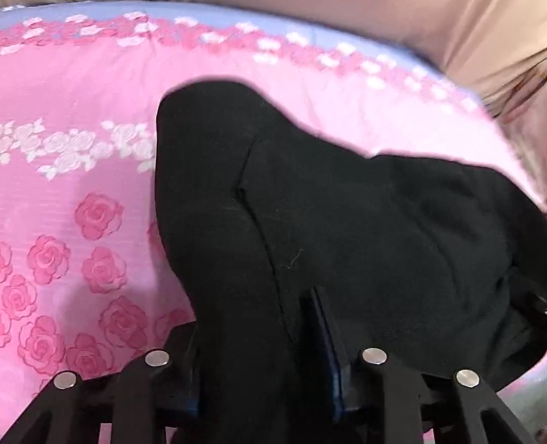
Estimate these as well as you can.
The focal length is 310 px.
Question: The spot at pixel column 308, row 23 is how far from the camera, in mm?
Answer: That's 542 millimetres.

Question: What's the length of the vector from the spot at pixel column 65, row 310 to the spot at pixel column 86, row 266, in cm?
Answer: Roughly 3.3 centimetres.

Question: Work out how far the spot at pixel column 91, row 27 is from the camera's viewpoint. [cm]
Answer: 35.3 centimetres from the camera.

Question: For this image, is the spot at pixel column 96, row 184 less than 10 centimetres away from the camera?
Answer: no

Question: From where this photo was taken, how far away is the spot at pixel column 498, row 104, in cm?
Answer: Roughly 65.1 centimetres.

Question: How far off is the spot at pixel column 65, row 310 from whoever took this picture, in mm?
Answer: Roughly 157 millimetres.

